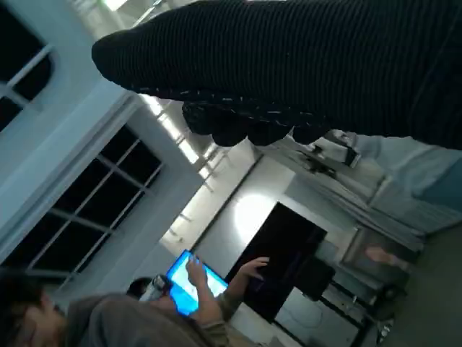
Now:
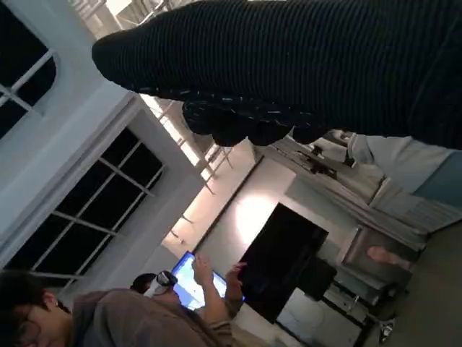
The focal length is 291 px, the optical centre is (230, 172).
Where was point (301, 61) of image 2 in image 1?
on the gripper
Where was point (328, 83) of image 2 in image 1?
on the gripper
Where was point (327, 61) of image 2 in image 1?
on the gripper
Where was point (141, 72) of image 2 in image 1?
on the gripper
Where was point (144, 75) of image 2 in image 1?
on the gripper
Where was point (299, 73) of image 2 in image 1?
on the gripper
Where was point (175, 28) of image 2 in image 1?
on the gripper
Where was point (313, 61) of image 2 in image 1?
on the gripper
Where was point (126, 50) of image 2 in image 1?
on the gripper
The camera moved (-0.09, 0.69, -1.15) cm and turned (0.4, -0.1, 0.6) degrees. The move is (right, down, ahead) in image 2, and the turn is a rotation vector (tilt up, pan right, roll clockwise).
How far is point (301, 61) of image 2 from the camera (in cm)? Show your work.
In image 1: it moves with the camera, so can't triangulate
Estimated depth ~ 6.0 cm
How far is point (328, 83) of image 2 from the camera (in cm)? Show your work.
In image 1: it moves with the camera, so can't triangulate
Estimated depth ~ 5.9 cm
